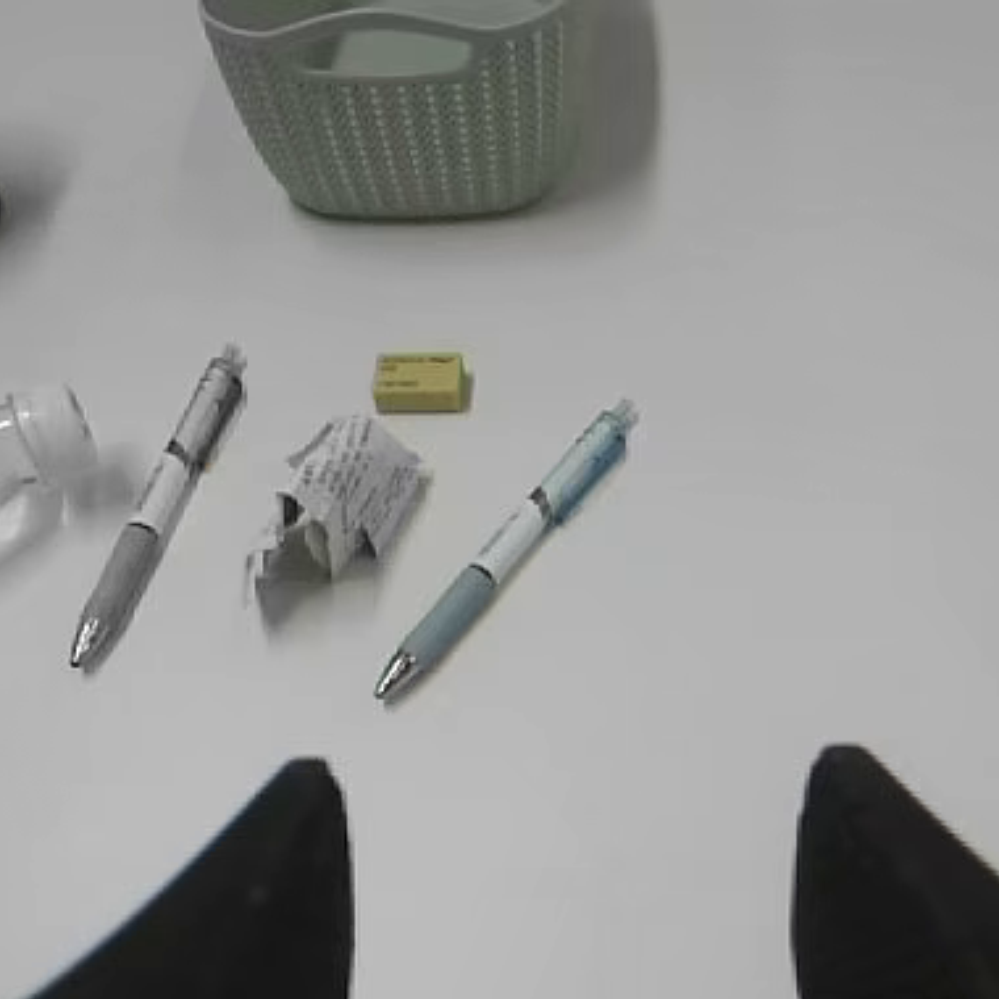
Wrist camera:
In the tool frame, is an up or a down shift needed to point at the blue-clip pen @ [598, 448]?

Down.

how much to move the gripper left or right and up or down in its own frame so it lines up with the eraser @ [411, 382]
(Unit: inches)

Left: 2.1 inches / down: 2.1 inches.

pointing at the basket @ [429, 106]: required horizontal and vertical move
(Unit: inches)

Left: 1.8 inches / up: 1.4 inches.

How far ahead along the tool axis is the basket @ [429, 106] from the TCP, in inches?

16.4 inches.

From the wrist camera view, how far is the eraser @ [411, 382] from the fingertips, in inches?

14.4 inches.

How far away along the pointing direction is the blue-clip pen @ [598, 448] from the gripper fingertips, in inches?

12.8 inches.

